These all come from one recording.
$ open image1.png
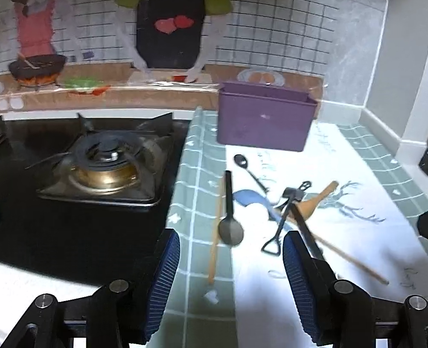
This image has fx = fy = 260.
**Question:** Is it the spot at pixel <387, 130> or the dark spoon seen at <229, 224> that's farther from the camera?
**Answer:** the spot at pixel <387, 130>

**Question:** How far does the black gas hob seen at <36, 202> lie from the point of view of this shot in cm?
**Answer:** 32.8 cm

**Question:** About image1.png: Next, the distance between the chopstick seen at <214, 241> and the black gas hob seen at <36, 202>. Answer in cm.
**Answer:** 27.0 cm

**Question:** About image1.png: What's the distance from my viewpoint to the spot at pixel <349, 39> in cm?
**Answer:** 54.4 cm

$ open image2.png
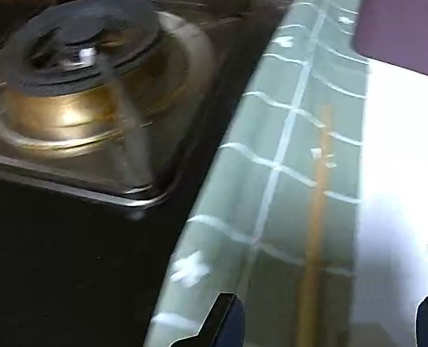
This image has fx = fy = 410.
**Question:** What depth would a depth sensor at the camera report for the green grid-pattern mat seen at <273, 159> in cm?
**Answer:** 21.4 cm

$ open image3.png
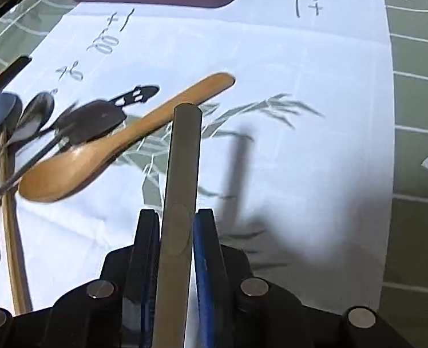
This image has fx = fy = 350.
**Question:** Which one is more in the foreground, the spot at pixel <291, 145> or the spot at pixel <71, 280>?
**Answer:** the spot at pixel <71, 280>

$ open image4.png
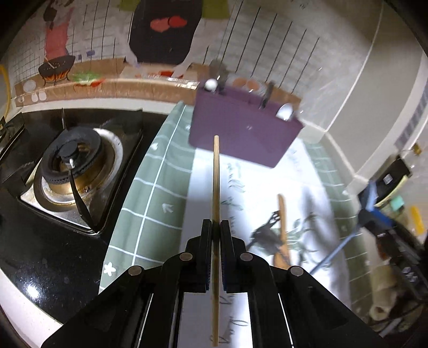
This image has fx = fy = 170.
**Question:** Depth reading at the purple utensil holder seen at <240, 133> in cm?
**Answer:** 26.3 cm

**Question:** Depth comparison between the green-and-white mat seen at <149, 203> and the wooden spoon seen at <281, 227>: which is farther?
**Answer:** the wooden spoon

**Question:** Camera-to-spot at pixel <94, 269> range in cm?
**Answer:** 12.7 cm

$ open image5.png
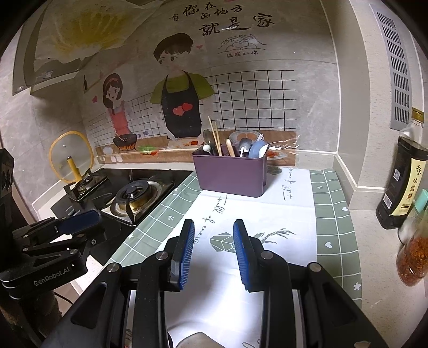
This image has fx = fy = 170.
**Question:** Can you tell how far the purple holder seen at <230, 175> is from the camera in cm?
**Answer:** 40.2 cm

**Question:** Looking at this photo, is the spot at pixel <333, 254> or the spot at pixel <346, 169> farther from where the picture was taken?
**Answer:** the spot at pixel <346, 169>

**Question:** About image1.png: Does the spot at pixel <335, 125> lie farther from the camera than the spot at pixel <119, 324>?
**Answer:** yes

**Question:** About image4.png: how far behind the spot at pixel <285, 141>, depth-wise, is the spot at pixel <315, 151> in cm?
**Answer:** 15.9 cm

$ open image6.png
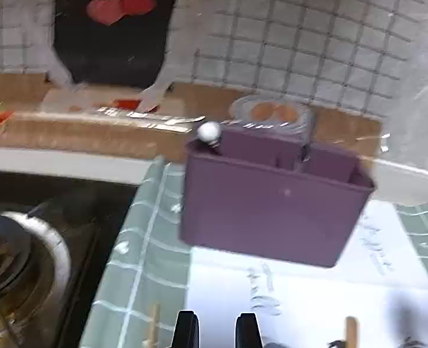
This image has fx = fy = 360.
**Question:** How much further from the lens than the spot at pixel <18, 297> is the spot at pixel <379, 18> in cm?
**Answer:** 16.0 cm

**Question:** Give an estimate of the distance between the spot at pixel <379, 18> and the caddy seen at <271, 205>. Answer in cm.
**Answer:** 30.5 cm

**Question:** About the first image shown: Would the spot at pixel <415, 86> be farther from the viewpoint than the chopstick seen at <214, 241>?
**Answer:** yes

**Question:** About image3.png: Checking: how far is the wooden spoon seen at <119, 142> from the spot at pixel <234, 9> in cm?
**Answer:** 15.9 cm

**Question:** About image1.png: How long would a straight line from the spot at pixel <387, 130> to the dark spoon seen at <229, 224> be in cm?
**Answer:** 47.7 cm

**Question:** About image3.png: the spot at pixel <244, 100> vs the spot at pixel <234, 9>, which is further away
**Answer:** the spot at pixel <234, 9>

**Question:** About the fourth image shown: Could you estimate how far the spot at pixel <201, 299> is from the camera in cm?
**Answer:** 14.6 cm

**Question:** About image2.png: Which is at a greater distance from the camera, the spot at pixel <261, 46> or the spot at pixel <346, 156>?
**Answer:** the spot at pixel <261, 46>

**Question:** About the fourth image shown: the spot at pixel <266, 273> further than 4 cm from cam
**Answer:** yes

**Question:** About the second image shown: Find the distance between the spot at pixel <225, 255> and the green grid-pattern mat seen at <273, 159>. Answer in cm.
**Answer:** 6.5 cm

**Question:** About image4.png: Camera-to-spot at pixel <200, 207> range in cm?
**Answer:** 22.2 cm

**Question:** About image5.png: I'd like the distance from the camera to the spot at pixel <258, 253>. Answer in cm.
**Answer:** 8.2 cm

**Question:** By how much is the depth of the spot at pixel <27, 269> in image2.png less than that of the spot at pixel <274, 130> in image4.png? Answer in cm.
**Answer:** 7.0 cm

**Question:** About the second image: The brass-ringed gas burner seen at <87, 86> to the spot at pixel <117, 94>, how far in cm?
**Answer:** 2.1 cm

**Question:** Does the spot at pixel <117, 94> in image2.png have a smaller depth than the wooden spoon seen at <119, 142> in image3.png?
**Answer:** no

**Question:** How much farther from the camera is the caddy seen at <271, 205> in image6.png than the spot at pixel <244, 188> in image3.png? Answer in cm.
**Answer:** 16.6 cm

